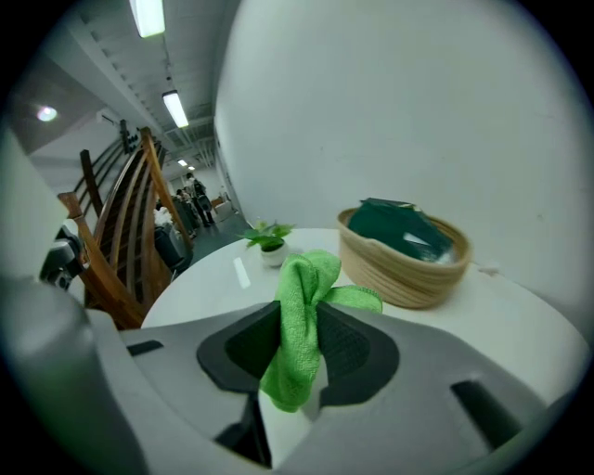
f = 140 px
viewer distance to the cloth at pixel (303, 315) (cm) = 9.6
point-to-point distance the cloth at pixel (303, 315)–the spot at (248, 211) (cm) = 213.8
estimated depth of the basket at pixel (399, 279) (cm) = 15.1
viewer distance to the spot at (250, 213) (cm) = 197.3
3D dist the basket at pixel (399, 279) to the spot at (304, 219) (cm) = 54.6
